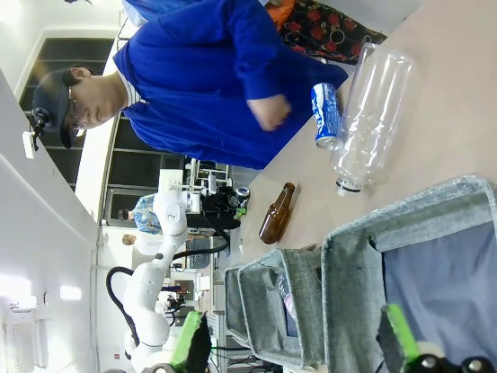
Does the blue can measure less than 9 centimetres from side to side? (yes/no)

yes

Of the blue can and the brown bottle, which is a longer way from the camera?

the brown bottle

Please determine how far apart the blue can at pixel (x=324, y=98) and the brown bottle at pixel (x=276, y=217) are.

33.6 centimetres

